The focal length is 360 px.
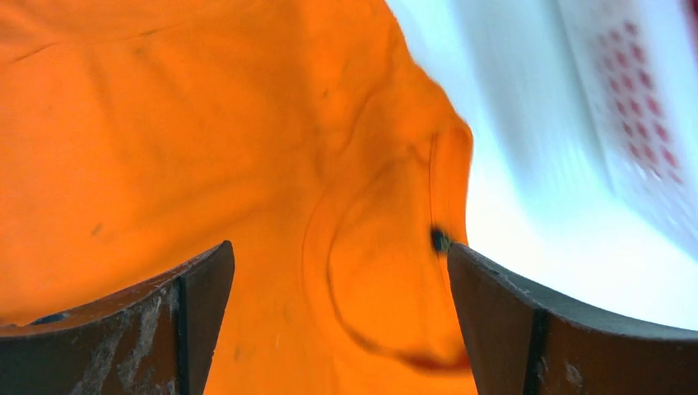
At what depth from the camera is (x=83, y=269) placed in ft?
0.786

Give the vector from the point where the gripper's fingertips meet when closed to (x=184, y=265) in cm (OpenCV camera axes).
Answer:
(-4.9, 0.1, -3.5)

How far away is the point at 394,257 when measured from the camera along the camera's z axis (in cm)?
22.7

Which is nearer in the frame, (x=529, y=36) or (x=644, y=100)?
(x=644, y=100)

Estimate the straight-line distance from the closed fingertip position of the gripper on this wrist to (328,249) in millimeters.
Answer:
81

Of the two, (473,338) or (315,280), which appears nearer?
(473,338)

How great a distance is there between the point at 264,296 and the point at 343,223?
0.238 ft

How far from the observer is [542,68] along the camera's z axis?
0.685 feet

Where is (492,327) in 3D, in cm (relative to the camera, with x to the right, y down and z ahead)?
(4.2, 3.7, 10.4)

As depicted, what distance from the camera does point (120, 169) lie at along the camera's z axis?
22.9 centimetres

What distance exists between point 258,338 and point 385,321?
87 millimetres

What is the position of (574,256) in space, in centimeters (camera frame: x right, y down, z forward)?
(14.3, 3.6, 22.3)

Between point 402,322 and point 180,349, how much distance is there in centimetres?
16.2

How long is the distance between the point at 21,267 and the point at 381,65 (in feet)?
0.909

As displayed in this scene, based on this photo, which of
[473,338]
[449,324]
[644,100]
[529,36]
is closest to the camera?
[473,338]

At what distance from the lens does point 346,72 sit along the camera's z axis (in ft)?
0.703

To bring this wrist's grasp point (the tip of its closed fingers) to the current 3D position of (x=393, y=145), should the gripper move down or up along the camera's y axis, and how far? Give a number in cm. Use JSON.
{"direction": "up", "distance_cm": 5.4}

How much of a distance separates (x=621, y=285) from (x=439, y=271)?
11.7cm

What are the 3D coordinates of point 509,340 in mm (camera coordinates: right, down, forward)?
(42, 37, 93)

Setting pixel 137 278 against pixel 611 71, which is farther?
pixel 137 278

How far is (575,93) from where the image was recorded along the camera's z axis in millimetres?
210

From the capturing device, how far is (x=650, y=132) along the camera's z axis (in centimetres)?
15.3

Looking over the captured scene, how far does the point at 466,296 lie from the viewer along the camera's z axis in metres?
0.125

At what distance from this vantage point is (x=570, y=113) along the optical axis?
21.2 centimetres

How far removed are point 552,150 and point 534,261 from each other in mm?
70

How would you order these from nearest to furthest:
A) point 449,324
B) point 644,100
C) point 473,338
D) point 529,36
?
1. point 473,338
2. point 644,100
3. point 529,36
4. point 449,324

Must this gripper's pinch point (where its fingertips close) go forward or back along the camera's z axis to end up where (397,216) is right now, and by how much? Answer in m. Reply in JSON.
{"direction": "forward", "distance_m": 0.075}
